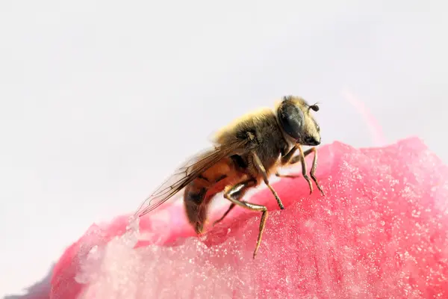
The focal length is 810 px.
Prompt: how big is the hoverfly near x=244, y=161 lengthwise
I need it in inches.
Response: 0.6in end to end.

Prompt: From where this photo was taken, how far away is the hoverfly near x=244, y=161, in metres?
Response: Its depth is about 0.054m.

